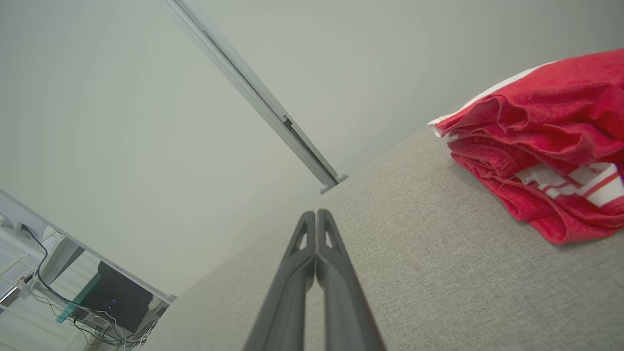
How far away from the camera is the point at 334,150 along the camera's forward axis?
79.0 centimetres

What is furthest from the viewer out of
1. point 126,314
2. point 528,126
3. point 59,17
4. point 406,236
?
point 126,314

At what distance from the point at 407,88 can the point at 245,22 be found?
18.56 inches

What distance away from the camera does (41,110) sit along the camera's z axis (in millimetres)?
722

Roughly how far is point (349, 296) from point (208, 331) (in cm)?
43.2

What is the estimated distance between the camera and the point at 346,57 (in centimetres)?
64.7

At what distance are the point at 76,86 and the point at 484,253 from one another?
1044mm

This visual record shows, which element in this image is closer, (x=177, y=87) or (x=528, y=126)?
(x=528, y=126)

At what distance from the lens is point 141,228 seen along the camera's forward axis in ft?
3.180

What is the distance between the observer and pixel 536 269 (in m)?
0.167

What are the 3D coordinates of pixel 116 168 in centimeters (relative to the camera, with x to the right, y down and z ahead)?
(-68.2, -8.8, 83.2)

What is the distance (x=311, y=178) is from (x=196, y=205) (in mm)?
453

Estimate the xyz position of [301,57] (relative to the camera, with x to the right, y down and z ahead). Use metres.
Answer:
(-0.025, -0.371, 0.650)

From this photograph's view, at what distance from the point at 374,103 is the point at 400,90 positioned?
0.257 feet

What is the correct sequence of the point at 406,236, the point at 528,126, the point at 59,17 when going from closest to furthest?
1. the point at 528,126
2. the point at 406,236
3. the point at 59,17

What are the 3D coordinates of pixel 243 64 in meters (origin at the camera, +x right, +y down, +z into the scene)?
(-0.187, -0.361, 0.665)

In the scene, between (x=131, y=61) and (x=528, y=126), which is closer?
(x=528, y=126)

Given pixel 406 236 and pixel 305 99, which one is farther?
pixel 305 99

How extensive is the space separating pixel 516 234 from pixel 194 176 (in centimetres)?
87.8

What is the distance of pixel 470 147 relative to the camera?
246mm

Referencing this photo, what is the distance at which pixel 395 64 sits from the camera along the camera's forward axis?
0.653 meters

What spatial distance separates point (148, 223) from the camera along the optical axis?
956 millimetres

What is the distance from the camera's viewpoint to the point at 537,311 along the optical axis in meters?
0.151
